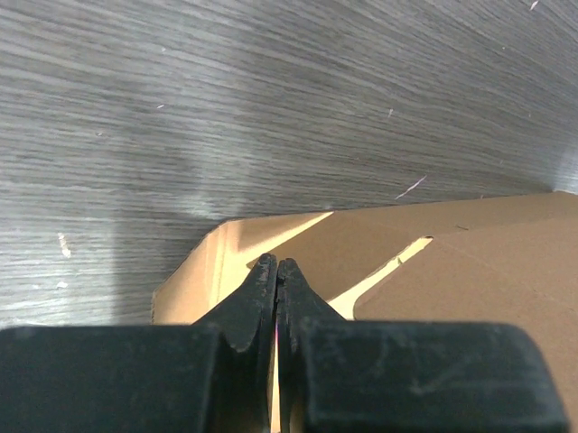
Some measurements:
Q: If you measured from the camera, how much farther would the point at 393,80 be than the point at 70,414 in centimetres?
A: 16.5 cm farther.
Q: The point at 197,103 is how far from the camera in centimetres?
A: Depth: 14.7 cm.
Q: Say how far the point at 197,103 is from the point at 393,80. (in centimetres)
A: Just about 10.1 cm.
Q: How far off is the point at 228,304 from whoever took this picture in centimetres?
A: That's 9.5 cm.
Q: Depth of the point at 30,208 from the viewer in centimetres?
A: Its depth is about 13.2 cm.
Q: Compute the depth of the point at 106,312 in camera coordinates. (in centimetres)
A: That's 16.5 cm.
